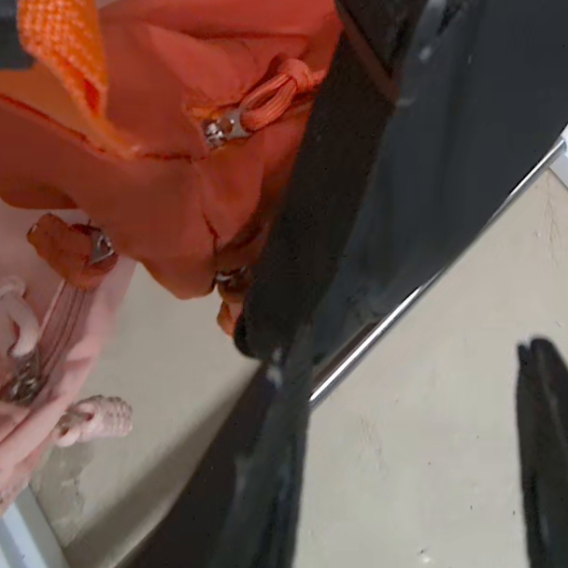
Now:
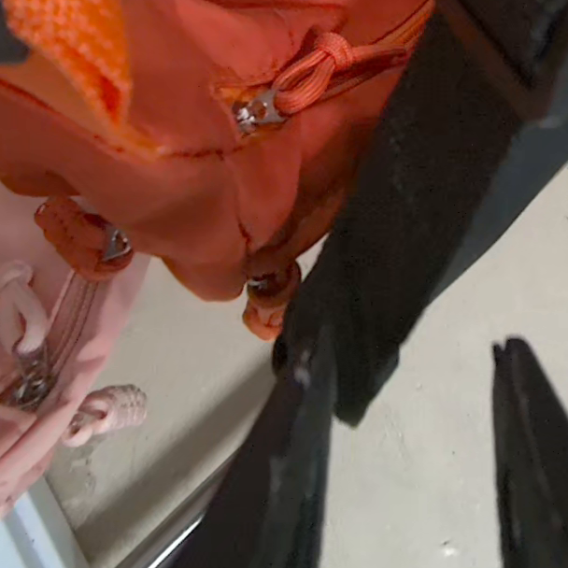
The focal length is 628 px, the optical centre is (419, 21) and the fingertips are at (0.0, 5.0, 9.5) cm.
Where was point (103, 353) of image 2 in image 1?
[90, 354]
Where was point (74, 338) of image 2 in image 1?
[63, 342]
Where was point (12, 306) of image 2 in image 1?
[7, 316]
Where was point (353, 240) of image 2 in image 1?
[290, 224]
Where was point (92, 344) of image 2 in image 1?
[79, 345]
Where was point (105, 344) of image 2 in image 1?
[91, 346]
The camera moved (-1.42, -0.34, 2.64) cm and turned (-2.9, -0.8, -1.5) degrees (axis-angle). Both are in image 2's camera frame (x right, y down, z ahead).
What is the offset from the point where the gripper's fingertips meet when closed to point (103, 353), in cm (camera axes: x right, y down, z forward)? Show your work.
Match in image 1: (90, 354)
Lens distortion: small
With the camera's turn undone = (90, 354) rotated by (2.9, 0.8, 1.5) degrees = (101, 304)
Shift in y = 304 - 353 = -49 px
Pixels from centre = 304 - 21 = 283 px
Depth = (focal length * move down - pixels from centre * move ahead) / shift = (628 * (-0.34) - 283 * 2.64) / (-49) = (-213.52 - 747.12) / (-49) = -960.64 / (-49) = 19.6 cm
Right of the camera: about -9.9 cm
Down from the camera: about 9.7 cm
Offset = (right, down, depth) - fingertips = (-9.9, 9.7, 19.6) - (0.0, 5.0, 9.5) = (-9.9, 4.7, 10.1) cm
Between the fingers? no
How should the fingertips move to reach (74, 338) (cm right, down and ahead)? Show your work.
Match in image 1: (63, 342)
Lens distortion: small
With the camera's turn undone = (63, 342) rotated by (2.9, 0.8, 1.5) degrees = (75, 292)
Shift in y = 292 - 338 = -46 px
Pixels from centre = 292 - 21 = 271 px
Depth = (focal length * move down - pixels from centre * move ahead) / shift = (628 * (-0.34) - 271 * 2.64) / (-46) = (-213.52 - 715.44) / (-46) = -928.96 / (-46) = 20.2 cm
Right of the camera: about -11.1 cm
Down from the camera: about 9.6 cm
Offset = (right, down, depth) - fingertips = (-11.1, 9.6, 20.2) - (0.0, 5.0, 9.5) = (-11.1, 4.6, 10.7) cm
Between the fingers? no
